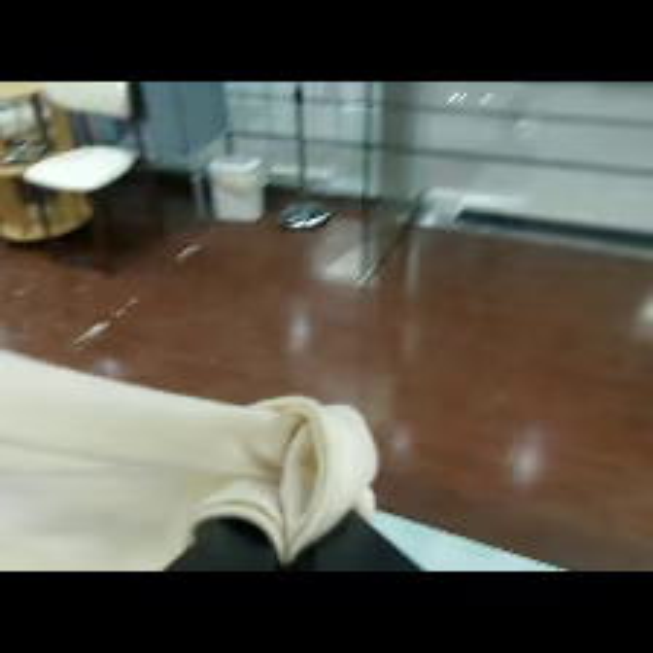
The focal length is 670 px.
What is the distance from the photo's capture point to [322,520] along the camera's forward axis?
15.4cm

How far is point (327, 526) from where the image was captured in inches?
6.02
